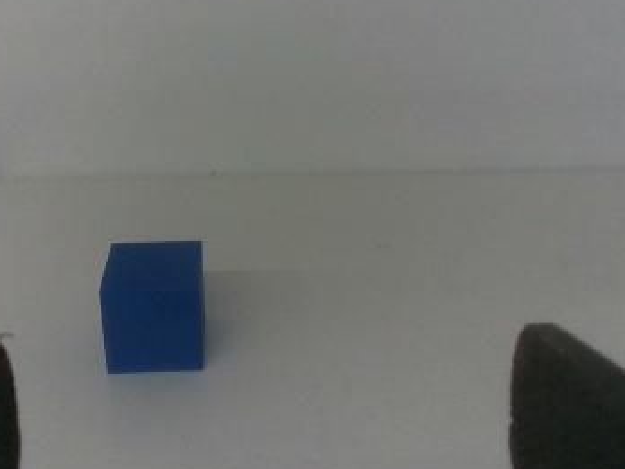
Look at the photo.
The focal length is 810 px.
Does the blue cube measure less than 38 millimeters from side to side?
No

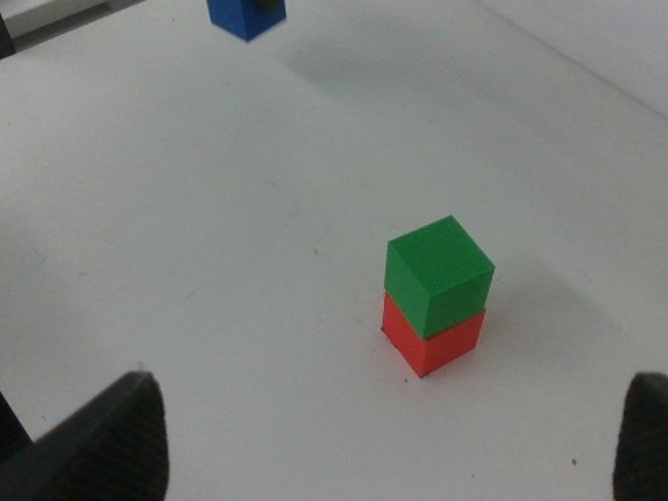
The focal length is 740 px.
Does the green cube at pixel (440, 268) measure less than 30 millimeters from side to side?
No

